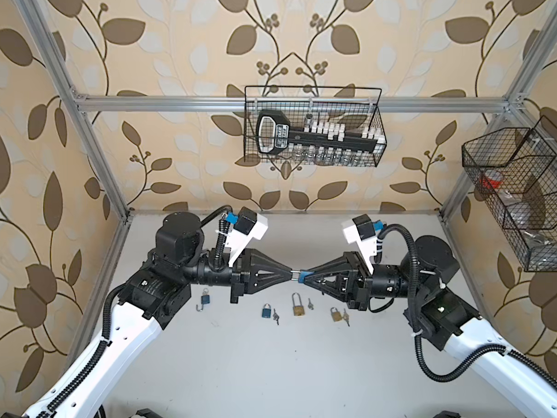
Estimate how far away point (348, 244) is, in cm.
54.1
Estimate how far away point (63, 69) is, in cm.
88.1
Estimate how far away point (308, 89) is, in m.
0.92
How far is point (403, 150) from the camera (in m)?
1.06
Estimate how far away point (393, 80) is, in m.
0.90
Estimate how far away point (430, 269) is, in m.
0.49
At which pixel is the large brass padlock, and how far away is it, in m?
(298, 310), 0.978 m
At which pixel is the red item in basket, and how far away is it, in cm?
(493, 178), 89.3 cm
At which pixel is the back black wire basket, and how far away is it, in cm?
(305, 126), 83.3 cm
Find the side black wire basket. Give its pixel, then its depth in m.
(536, 187), 0.818 m
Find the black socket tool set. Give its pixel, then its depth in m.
(318, 141), 0.847 m
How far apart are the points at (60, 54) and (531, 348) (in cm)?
142.2
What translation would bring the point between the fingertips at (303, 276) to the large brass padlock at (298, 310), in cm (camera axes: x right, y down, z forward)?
3.3, 13.0, 39.4
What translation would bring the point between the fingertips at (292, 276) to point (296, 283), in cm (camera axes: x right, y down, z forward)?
0.7, 1.3, 0.4
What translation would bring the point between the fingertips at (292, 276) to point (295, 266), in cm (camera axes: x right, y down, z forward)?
0.7, -1.6, 0.4
